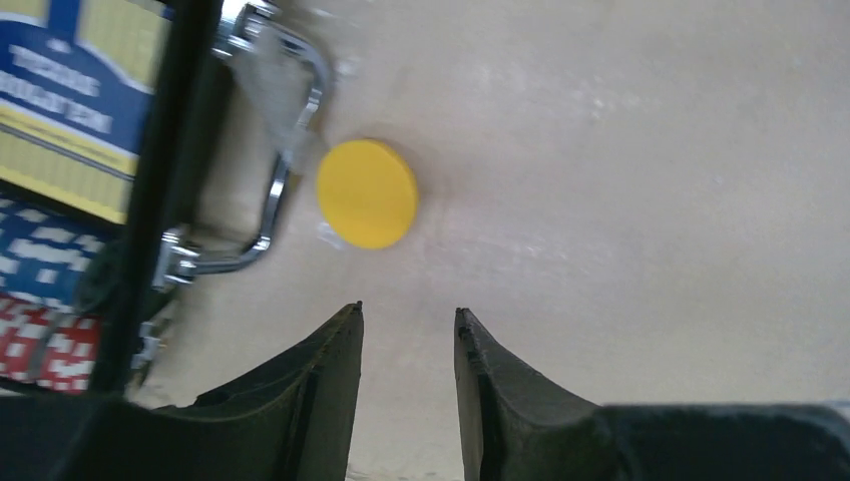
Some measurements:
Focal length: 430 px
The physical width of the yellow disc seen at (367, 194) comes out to 4.7 centimeters.
